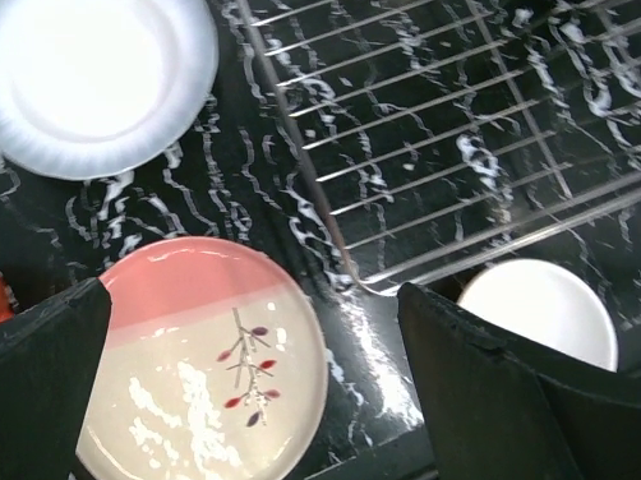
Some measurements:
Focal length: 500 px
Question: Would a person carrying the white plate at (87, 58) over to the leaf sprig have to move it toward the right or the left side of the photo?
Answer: right

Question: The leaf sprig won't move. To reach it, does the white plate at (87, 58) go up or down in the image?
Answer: down

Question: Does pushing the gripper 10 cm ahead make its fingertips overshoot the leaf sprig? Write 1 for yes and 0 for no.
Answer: 1

